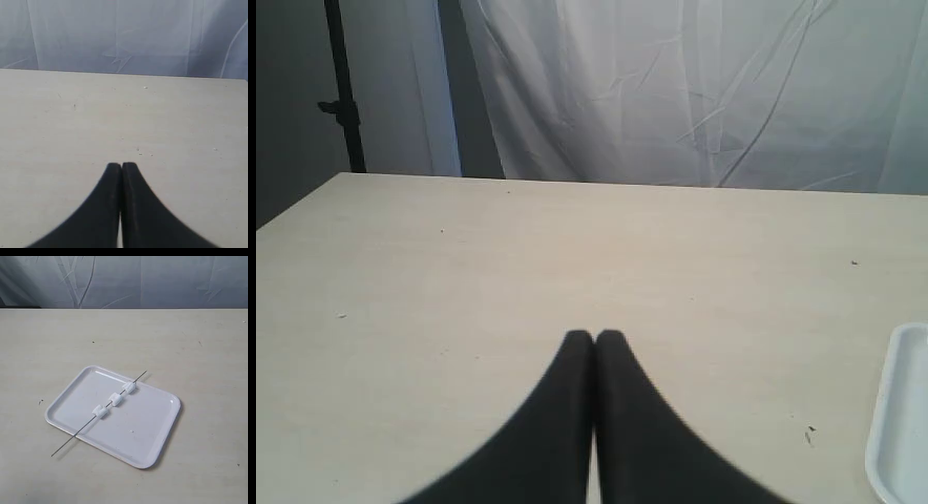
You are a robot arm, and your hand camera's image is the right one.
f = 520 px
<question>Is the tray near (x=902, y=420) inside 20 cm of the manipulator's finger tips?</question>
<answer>Nope</answer>
